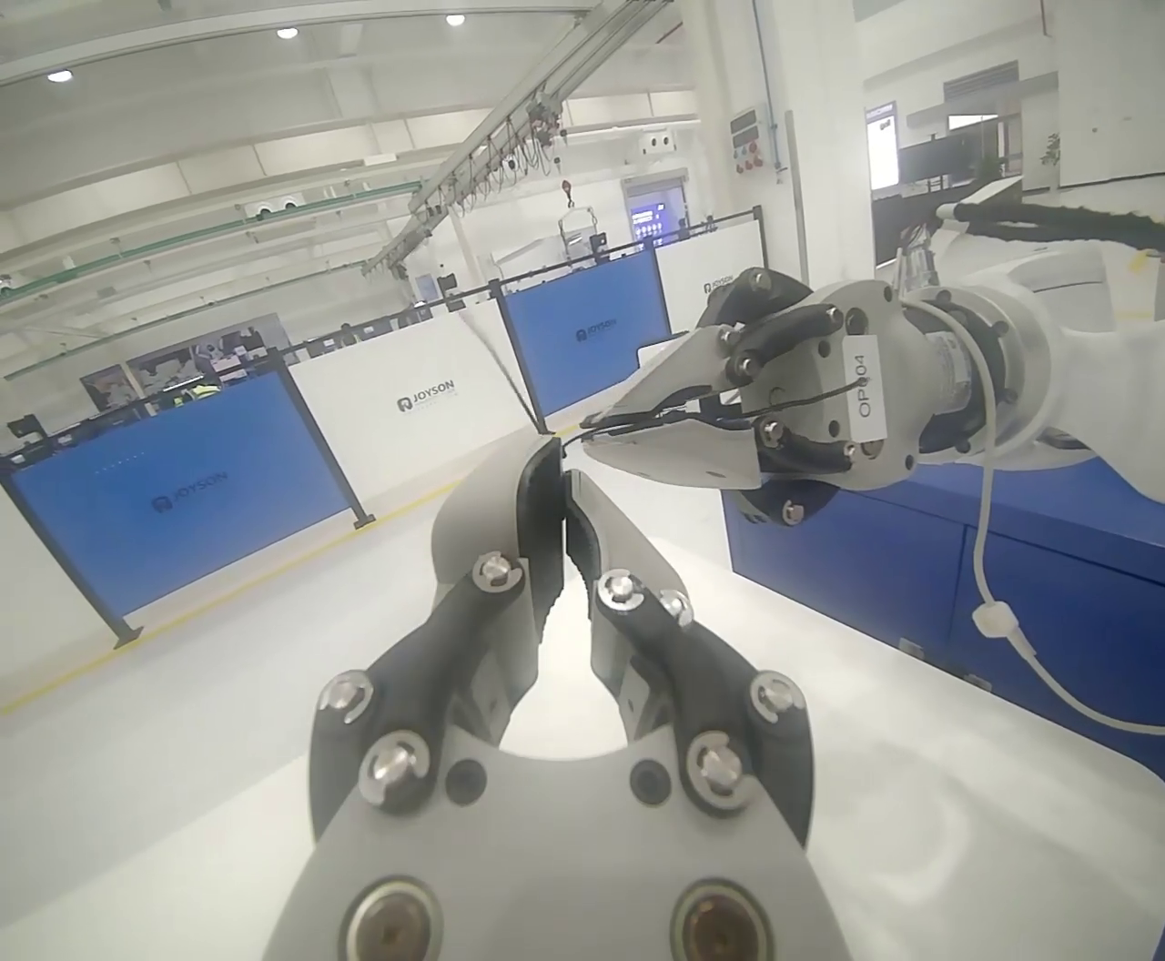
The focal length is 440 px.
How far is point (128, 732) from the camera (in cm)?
168.3
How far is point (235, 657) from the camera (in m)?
1.966
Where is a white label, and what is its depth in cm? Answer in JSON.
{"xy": [864, 377], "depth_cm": 17.5}
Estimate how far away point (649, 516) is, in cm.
203.4
